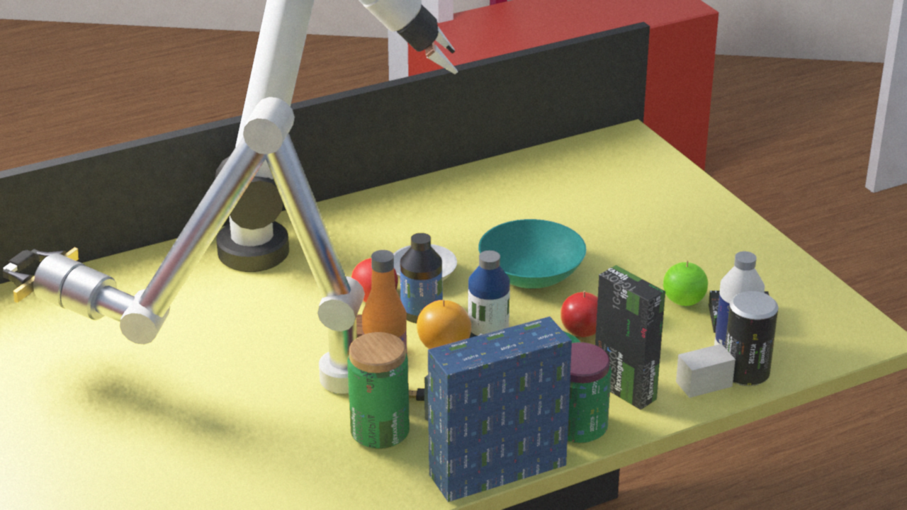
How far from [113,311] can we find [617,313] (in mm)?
681

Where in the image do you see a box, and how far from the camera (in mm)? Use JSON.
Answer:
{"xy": [498, 407], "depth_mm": 2122}

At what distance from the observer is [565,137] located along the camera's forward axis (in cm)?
296.8

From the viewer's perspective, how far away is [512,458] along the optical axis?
2.179m

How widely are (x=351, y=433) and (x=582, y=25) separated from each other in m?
2.208

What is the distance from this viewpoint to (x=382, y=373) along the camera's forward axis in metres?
2.190

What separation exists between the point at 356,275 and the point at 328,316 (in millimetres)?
228

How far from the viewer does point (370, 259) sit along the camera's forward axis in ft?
8.296

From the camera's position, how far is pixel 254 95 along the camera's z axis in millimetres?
2498

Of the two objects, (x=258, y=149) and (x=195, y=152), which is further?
(x=195, y=152)

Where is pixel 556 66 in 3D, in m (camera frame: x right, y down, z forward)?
(0.175, -0.321, 2.882)

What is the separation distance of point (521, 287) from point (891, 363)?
1.825 ft

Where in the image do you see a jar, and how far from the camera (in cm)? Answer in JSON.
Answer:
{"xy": [378, 390], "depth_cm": 219.9}

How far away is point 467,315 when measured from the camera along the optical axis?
2420mm

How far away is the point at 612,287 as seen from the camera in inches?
89.39

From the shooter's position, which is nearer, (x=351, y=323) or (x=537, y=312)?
(x=351, y=323)

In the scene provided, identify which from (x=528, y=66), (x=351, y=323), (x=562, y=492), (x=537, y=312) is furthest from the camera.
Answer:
(x=562, y=492)

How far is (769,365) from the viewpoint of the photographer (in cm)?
236.4

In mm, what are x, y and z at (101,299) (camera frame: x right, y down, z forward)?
(-478, 61, 2302)
